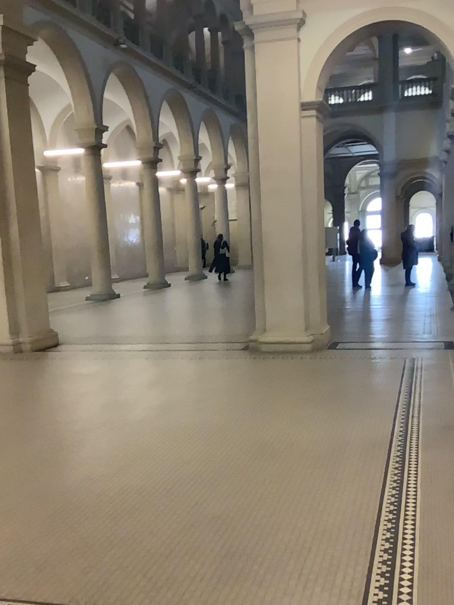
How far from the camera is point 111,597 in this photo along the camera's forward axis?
10.2 feet

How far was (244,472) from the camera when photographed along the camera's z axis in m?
4.64

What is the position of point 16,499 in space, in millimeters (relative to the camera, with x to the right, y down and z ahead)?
(-1277, 1195, 4323)

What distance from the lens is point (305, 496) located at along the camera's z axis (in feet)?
13.7

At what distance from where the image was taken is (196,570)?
3325 millimetres

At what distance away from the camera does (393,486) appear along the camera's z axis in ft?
14.0

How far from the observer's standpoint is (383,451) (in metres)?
4.89

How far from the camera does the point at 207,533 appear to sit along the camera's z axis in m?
3.74

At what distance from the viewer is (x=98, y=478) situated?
4617 millimetres

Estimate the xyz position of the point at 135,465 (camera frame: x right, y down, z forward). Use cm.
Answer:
(-62, 111, 484)

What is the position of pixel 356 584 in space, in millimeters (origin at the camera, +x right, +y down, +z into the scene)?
(570, 1241, 3114)

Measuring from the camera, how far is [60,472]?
4.77 m
